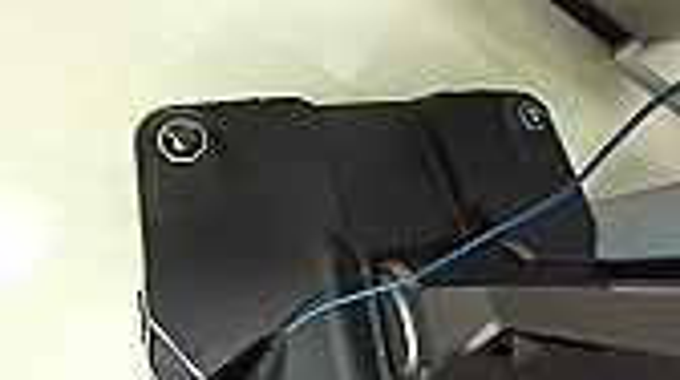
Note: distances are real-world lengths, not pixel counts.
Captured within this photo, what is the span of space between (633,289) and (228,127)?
41.0cm

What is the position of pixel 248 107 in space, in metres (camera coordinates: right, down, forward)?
(-0.115, -0.106, 0.468)

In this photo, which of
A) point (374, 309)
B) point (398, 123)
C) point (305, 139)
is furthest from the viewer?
point (398, 123)

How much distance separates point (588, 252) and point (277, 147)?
49.4 cm

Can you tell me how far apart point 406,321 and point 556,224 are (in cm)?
34.8

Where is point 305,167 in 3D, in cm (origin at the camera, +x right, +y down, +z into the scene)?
(-4.2, -2.8, 46.1)

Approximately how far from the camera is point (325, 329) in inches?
15.42

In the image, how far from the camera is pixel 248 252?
41.4 cm

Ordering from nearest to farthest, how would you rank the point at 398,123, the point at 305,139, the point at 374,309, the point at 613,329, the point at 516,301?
the point at 613,329
the point at 516,301
the point at 374,309
the point at 305,139
the point at 398,123

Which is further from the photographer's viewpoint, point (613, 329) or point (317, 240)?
point (317, 240)

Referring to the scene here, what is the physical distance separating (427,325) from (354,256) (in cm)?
12.5

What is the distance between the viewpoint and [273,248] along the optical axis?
42.0 cm

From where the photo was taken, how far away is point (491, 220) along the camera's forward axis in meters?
0.515

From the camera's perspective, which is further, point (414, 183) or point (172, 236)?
point (414, 183)

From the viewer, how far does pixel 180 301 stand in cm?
38.5

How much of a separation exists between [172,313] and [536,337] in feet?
1.097

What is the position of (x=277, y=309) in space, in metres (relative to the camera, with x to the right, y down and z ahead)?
(-0.067, 0.129, 0.397)

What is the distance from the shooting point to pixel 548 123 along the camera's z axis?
62.1 cm

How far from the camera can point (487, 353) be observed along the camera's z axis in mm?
288

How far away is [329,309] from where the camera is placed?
398mm

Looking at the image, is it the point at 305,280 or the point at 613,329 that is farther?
the point at 305,280

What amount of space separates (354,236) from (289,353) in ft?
0.525

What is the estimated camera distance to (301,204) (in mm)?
444
